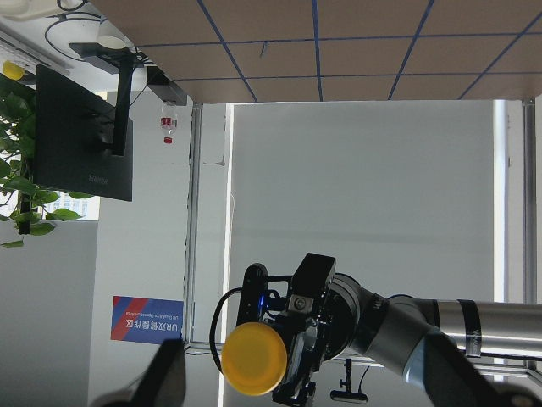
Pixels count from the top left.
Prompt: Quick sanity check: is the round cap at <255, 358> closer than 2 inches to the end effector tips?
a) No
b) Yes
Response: a) No

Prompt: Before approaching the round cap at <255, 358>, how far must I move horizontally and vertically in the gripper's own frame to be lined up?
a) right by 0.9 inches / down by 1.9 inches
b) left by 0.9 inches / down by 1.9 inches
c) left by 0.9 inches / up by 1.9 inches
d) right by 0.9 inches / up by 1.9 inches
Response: b) left by 0.9 inches / down by 1.9 inches

